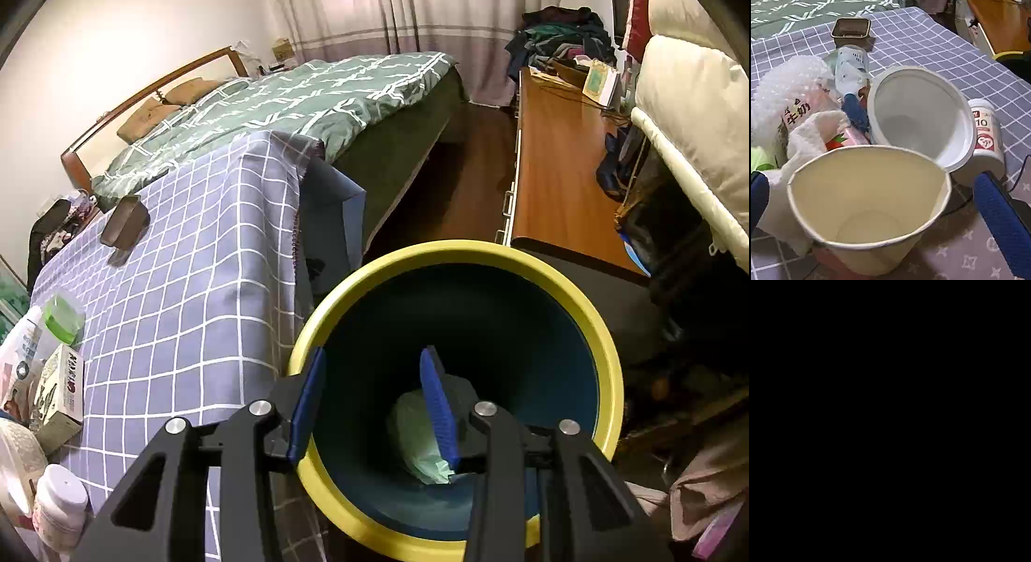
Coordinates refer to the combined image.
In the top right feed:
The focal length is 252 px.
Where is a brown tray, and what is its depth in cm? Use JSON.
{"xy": [851, 28], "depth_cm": 45.4}
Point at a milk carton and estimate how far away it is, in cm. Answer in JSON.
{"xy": [788, 118], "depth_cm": 20.3}
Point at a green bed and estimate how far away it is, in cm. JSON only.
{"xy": [772, 8], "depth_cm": 146.8}
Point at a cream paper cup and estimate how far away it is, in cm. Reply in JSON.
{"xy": [870, 208], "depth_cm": 17.7}
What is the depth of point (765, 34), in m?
1.047
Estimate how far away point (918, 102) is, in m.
0.223
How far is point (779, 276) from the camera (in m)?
0.150
